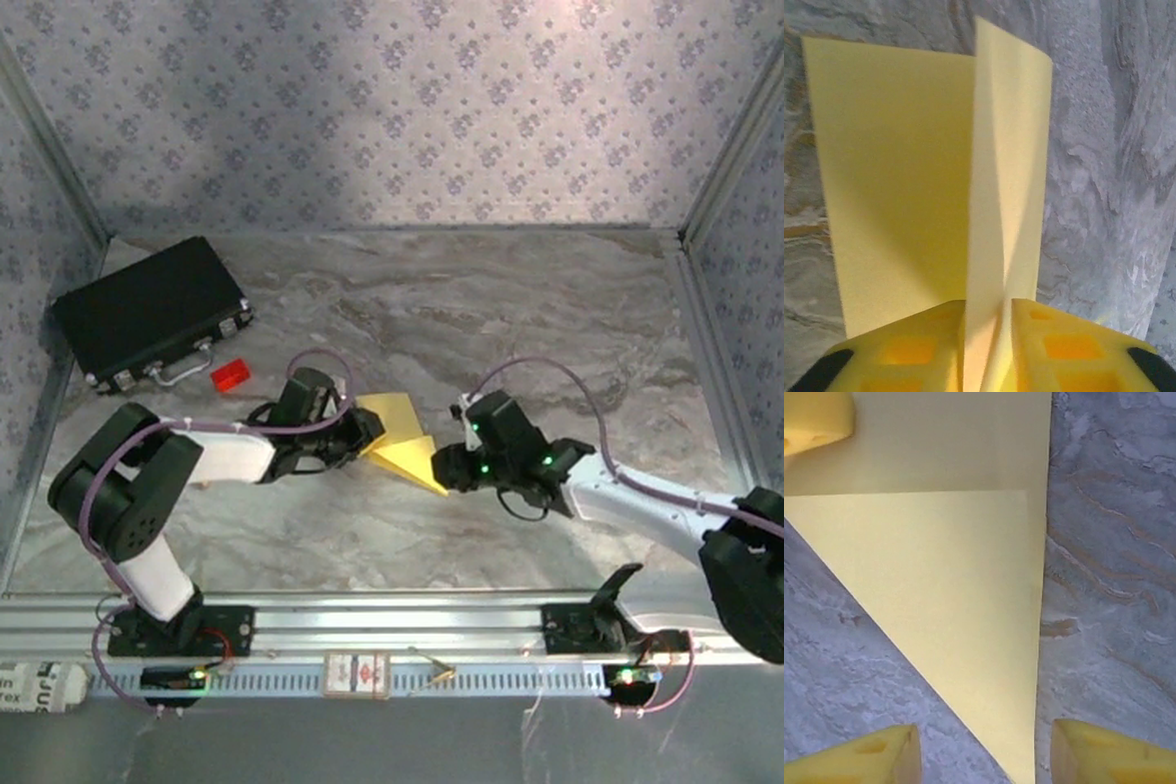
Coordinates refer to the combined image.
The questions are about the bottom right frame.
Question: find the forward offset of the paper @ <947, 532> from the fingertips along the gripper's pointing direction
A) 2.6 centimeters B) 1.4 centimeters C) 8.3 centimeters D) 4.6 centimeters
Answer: C

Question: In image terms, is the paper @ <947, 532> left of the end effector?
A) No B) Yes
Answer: B

